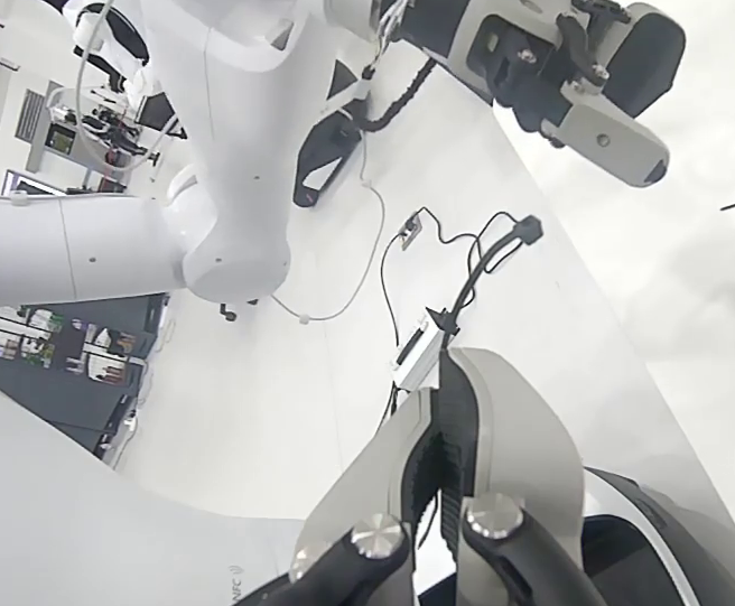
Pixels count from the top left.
[request] Tell me the distance from the viewpoint to pixel (166, 426).
[reply] 3.64 m from the camera.
[request] Seen from the camera, which is farther off, pixel (712, 109) or pixel (498, 238)?
[reply] Pixel (498, 238) is further away.
[request] Tell me which of pixel (288, 16) and pixel (104, 398) sits nearer to the lens.
[reply] I'd say pixel (288, 16).
[request] What distance separates pixel (196, 557) from the camera?
[reply] Looks like 0.38 m.
